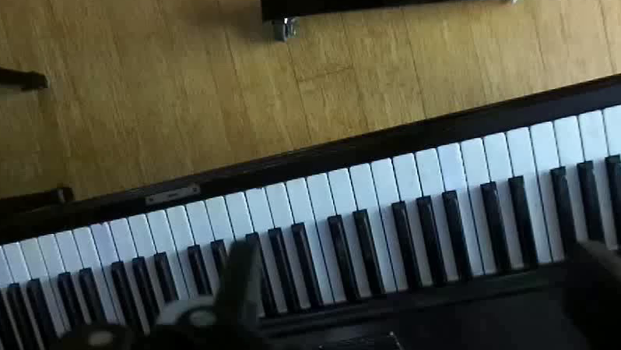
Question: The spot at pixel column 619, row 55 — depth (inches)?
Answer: 49.3 inches.

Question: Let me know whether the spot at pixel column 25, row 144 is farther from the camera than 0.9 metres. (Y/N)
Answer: Y.

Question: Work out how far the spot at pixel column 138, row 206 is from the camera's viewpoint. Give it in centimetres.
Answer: 64.3 centimetres.

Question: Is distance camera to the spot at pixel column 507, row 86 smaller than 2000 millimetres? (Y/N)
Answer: Y.

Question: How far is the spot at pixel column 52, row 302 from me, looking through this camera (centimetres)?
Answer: 66.7 centimetres.

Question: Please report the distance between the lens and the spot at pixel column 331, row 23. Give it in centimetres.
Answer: 132.6 centimetres.

